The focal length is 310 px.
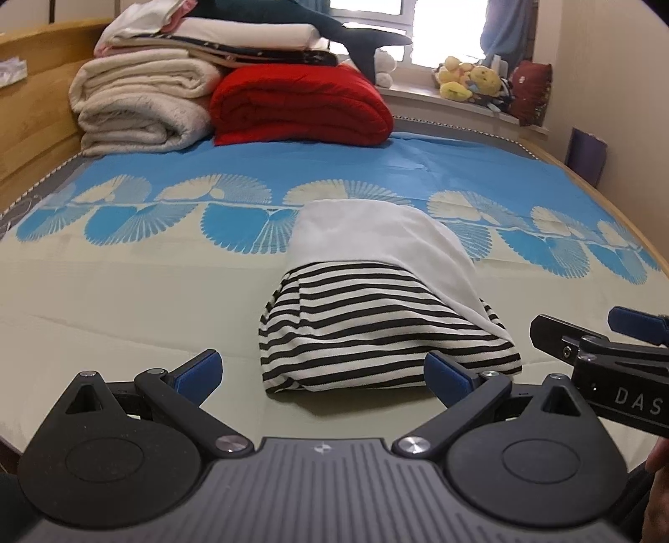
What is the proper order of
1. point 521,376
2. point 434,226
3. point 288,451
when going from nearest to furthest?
1. point 288,451
2. point 521,376
3. point 434,226

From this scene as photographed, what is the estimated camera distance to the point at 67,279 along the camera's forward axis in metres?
0.40

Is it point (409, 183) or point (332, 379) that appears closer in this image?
point (332, 379)

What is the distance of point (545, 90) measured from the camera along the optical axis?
41.65 inches

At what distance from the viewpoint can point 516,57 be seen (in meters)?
1.30

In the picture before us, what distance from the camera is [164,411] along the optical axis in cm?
7.0

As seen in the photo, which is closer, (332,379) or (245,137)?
(332,379)

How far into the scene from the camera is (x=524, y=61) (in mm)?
1155

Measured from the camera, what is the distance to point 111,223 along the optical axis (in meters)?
0.53

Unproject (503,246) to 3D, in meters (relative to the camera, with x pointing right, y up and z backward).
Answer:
(0.350, 0.065, -0.545)

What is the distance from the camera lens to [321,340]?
0.947 feet

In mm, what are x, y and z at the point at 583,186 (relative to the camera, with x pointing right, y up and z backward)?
(1012, 363, -871)

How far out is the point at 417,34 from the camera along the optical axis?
164.2cm

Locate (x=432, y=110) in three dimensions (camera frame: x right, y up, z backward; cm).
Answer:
(50.2, 79.4, -125.7)

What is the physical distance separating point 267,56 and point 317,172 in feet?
1.59

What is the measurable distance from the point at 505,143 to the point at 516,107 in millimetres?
279

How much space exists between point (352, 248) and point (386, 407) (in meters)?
0.18

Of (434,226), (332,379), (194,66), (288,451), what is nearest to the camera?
(288,451)

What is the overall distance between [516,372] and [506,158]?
105.1 centimetres

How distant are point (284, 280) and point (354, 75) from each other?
2.836 feet

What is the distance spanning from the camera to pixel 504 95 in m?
1.23

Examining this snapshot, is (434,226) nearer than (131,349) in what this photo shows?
No

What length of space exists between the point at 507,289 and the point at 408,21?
85.49 inches
